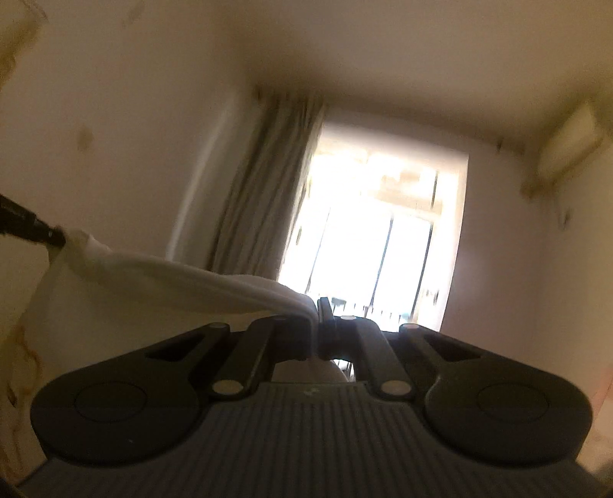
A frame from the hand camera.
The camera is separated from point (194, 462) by four centimetres.
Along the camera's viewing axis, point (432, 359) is seven centimetres out.
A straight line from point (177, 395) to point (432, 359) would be six centimetres long.
